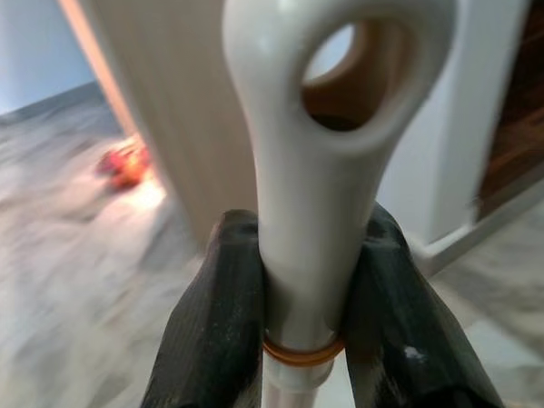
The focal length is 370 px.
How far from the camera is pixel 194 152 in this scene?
3.159 ft

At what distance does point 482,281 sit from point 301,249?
1.003 meters

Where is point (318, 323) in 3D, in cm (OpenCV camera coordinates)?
(1.0, 2.5, 7.9)

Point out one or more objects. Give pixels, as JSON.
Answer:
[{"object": "cream broom handle", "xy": [305, 164]}]

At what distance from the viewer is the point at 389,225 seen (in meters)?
0.093

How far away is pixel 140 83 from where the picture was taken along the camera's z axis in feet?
2.750

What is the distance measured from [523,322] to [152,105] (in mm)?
978

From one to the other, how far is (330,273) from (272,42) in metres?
0.046

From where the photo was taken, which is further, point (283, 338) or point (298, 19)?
point (283, 338)

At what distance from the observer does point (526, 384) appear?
765mm

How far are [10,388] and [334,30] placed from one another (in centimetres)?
121.6

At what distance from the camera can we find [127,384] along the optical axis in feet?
2.891

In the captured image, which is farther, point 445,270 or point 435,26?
point 445,270

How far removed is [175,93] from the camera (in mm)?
874

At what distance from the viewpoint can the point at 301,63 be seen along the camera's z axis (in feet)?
0.210

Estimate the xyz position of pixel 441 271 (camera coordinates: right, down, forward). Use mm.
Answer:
(437, 173, 951)

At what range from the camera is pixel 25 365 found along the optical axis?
0.985 m

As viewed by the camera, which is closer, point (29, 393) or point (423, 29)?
point (423, 29)
